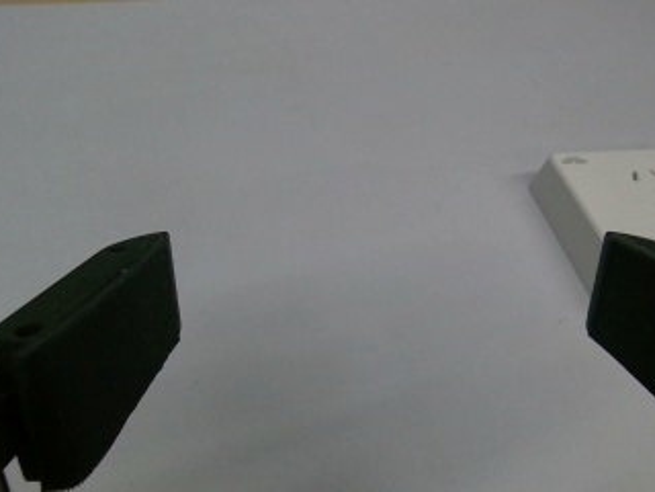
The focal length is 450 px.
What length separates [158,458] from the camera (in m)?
0.152

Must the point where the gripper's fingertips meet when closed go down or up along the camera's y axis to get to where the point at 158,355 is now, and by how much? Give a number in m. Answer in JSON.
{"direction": "down", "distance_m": 0.019}

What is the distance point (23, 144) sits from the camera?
23.2 centimetres

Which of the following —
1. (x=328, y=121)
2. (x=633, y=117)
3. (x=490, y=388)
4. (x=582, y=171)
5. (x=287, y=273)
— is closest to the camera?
(x=490, y=388)

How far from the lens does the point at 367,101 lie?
0.917 ft

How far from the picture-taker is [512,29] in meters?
0.354

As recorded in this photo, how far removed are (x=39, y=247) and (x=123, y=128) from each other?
81mm

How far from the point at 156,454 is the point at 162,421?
1.1 cm

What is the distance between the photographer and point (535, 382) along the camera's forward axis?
177 millimetres

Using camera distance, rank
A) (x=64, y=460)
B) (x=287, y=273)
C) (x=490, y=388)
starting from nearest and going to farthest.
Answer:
(x=64, y=460)
(x=490, y=388)
(x=287, y=273)

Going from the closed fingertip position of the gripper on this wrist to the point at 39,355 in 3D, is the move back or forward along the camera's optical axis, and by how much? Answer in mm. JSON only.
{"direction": "back", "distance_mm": 50}

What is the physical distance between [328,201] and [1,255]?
14.4 centimetres

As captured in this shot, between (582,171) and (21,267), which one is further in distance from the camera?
(582,171)

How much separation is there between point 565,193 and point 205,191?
18.0cm

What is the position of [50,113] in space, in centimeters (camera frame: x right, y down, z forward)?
(-14.9, -7.1, 24.7)

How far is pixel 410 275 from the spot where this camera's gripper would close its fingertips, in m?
0.096

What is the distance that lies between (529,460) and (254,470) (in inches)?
3.91

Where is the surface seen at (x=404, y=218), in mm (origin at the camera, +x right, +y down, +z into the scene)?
(39, -14, 223)

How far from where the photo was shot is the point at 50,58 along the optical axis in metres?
0.276

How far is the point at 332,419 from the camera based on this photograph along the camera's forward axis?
0.536 ft

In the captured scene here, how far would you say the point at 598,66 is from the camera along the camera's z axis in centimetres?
33.4

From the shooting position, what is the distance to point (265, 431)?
159mm

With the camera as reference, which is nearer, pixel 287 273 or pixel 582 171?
pixel 287 273

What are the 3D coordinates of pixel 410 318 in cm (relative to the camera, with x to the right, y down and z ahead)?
(3.6, 3.1, 19.0)

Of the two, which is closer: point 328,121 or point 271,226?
point 271,226

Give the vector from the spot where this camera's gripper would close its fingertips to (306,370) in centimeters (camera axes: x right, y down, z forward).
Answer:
(-2.5, 4.6, 6.3)

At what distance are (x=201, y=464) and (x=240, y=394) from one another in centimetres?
2.6
